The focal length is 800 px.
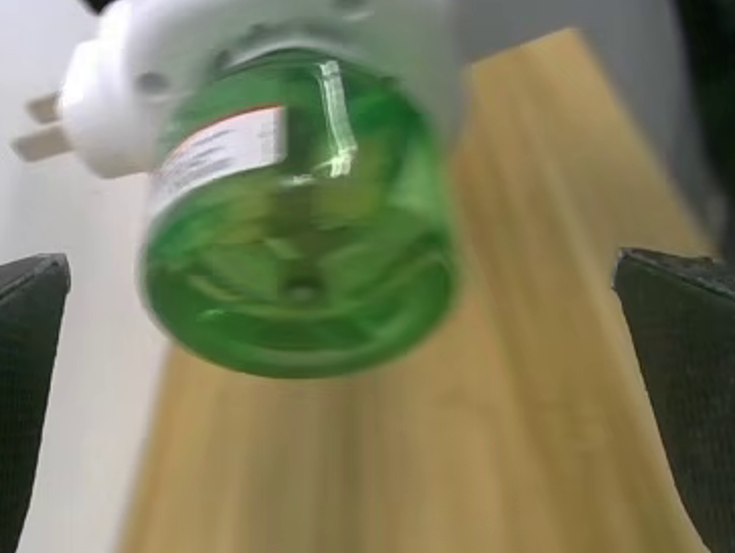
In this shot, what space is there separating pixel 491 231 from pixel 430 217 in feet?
1.251

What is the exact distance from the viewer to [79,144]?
14.2 cm

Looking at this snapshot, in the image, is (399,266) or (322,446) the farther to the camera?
(322,446)

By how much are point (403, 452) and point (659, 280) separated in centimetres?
30.4

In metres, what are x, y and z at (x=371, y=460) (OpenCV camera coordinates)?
(0.001, 0.088, 0.393)

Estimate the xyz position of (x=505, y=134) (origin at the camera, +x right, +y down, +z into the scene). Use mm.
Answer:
(93, -98, 554)

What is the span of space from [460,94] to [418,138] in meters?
0.025

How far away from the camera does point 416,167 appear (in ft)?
0.369

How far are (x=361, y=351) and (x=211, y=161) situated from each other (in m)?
0.039

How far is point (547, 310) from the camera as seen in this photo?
42.2 cm

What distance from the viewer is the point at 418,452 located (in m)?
0.388

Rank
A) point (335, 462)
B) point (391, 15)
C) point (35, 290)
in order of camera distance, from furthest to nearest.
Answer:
point (335, 462)
point (391, 15)
point (35, 290)

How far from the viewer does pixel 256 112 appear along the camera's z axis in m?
0.108

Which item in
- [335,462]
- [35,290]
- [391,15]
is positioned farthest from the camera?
[335,462]

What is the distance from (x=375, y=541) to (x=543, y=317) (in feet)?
0.465

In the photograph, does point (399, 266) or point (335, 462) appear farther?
point (335, 462)

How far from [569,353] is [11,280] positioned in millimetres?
344

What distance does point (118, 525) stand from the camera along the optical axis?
0.425 m

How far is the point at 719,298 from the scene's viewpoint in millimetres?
85

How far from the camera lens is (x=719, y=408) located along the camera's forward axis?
86mm

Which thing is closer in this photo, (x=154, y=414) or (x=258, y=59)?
(x=258, y=59)

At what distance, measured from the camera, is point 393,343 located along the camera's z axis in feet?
0.406

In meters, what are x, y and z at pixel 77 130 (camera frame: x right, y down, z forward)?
(-0.053, -0.027, 0.141)
